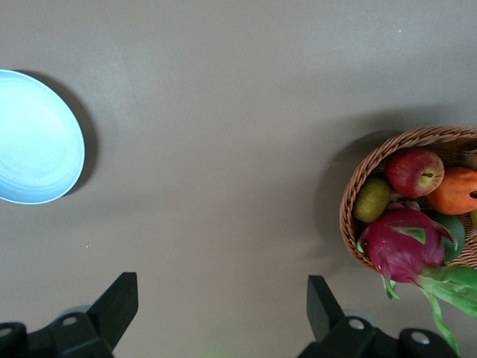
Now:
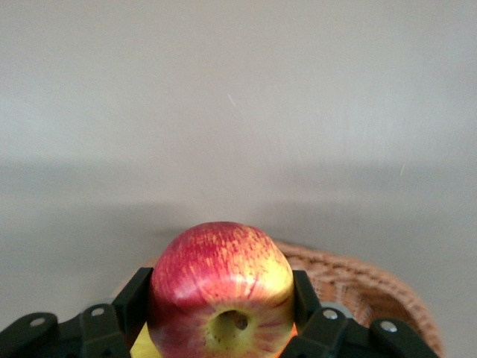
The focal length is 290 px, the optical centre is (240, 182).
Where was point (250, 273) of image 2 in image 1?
moved
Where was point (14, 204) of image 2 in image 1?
[260, 136]
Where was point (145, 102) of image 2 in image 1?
[339, 47]
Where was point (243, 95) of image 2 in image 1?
[408, 26]
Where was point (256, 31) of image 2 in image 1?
out of view
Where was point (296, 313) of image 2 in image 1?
on the gripper
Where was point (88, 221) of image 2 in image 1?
[306, 139]
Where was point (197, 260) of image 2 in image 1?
moved
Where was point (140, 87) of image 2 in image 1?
[335, 37]
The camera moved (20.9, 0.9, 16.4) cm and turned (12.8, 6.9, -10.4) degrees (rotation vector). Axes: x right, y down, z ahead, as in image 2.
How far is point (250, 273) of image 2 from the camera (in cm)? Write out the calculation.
Same point in image 1: it moved, so can't triangulate
Depth by eye ≈ 12.0 cm
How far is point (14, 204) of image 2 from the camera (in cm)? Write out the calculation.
Same point in image 1: (260, 136)
Lens distortion: small
Without the rotation = (260, 136) rotated by (-12.8, -6.9, 10.4) degrees = (227, 202)
Parallax in x = 227 - 14 = 213 px
Pixels from centre = 227 - 240 = -13 px
Depth = (focal length × move right - pixels from centre × move ahead) / parallax = (290 × 20.9 - (-13) × 16.4) / 213 = (6061 - (-213.2)) / 213 = 6274.2 / 213 = 29.5 cm
